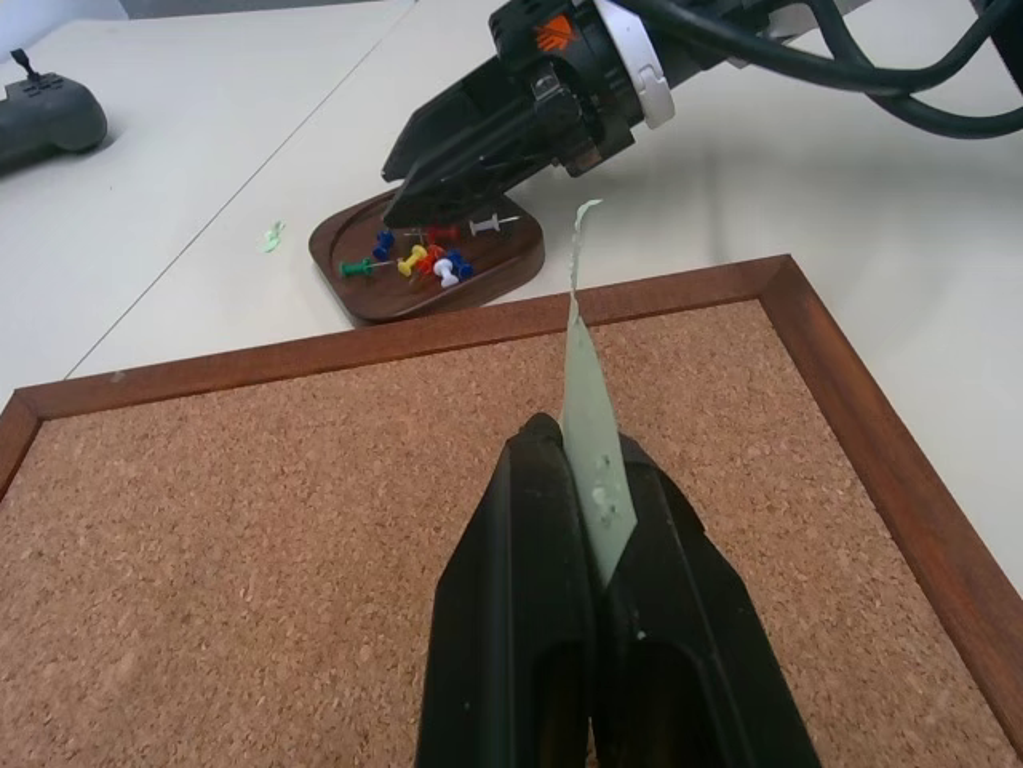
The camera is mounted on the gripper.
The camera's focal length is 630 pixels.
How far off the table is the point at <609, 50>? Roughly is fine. About 8 cm
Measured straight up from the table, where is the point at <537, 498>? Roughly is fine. About 10 cm
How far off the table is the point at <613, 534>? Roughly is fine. About 10 cm
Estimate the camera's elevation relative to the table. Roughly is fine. About 16 cm
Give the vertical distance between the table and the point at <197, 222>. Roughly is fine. About 0 cm
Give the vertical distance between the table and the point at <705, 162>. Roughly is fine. About 0 cm
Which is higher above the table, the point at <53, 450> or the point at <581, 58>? The point at <581, 58>
